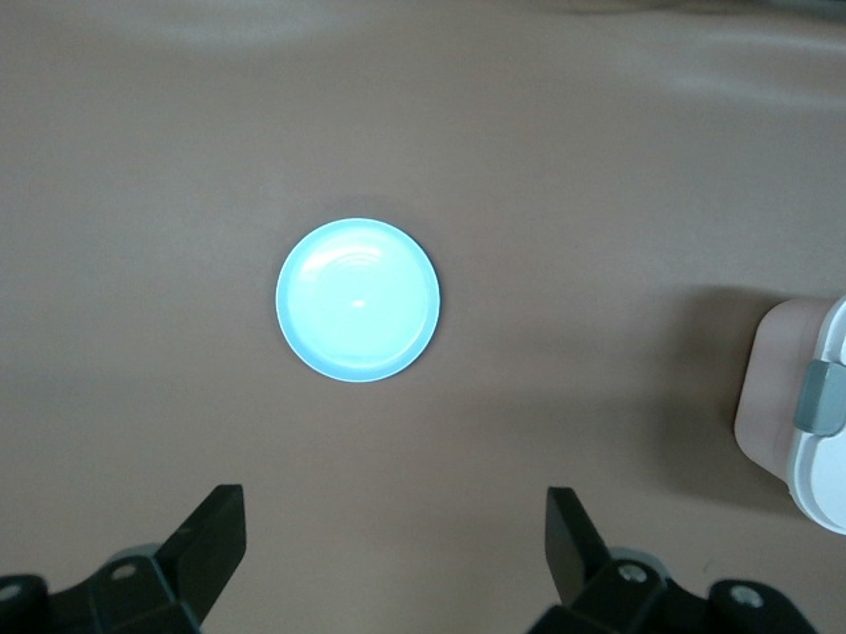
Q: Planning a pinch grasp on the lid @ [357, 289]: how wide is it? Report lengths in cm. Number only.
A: 18.4
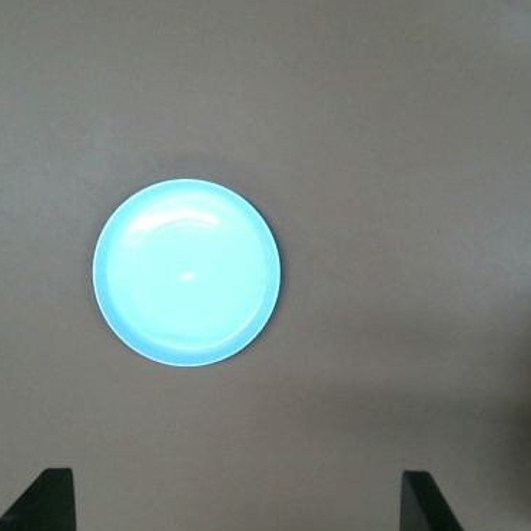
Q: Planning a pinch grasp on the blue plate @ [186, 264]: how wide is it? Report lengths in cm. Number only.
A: 18.4
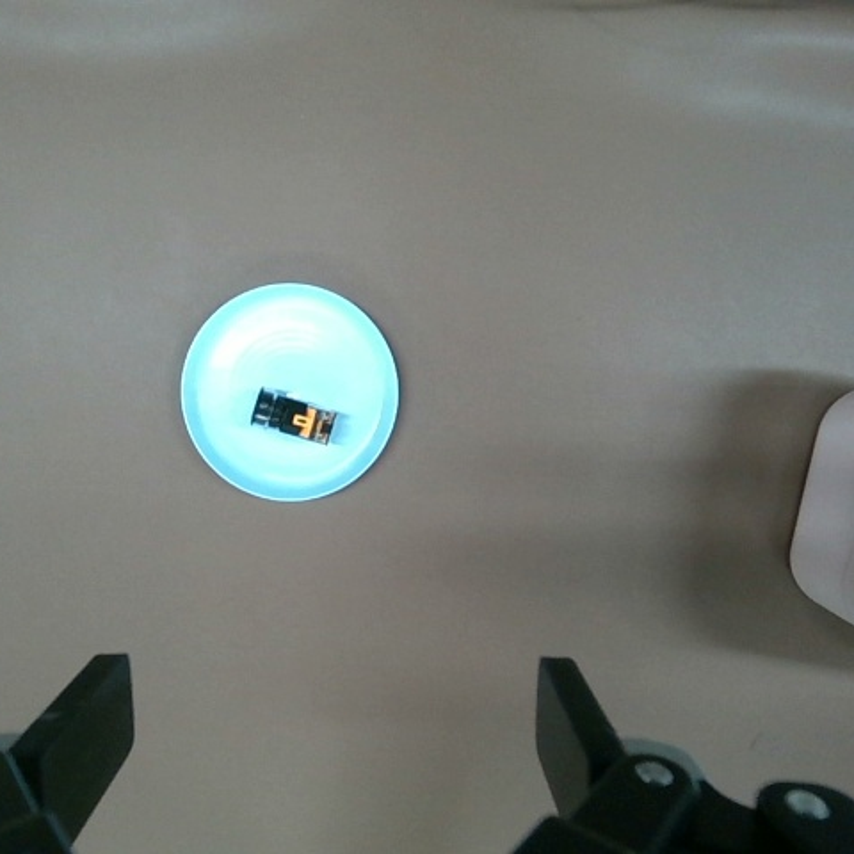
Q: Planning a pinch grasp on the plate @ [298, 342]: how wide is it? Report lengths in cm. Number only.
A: 18.6
